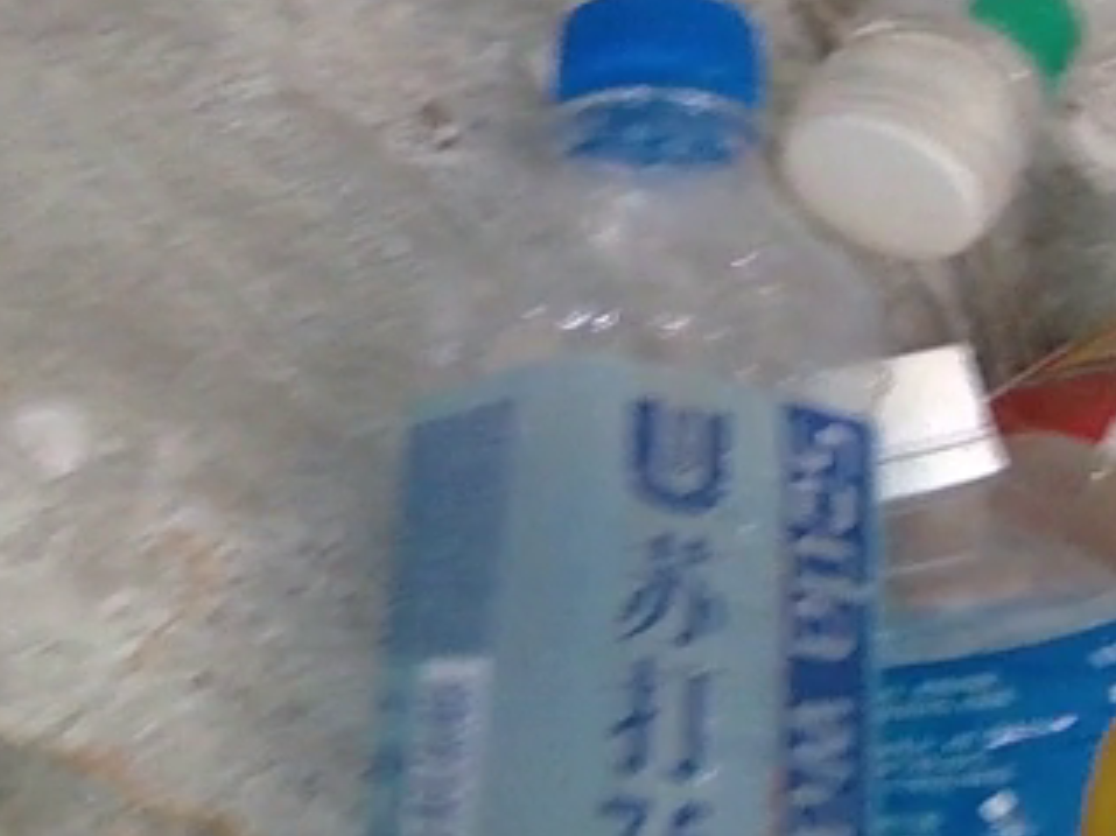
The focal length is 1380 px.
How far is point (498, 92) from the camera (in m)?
0.239
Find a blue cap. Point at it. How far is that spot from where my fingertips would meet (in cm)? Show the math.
Where the fingertips would meet: pixel (389, 801), depth ≈ 9.3 cm
Blue cap: pixel (645, 36), depth ≈ 20.4 cm
Forward = object depth - fingertip depth = 20.4 - 9.3 = 11.1 cm
Right of the fingertips ≈ 4.0 cm
Down from the fingertips ≈ -7.2 cm
Straight-line distance = √(forward² + right² + down²) = √(11.1² + 4.0² + (-7.2)²) = 13.8 cm
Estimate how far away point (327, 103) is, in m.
0.222
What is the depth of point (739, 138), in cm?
20.9
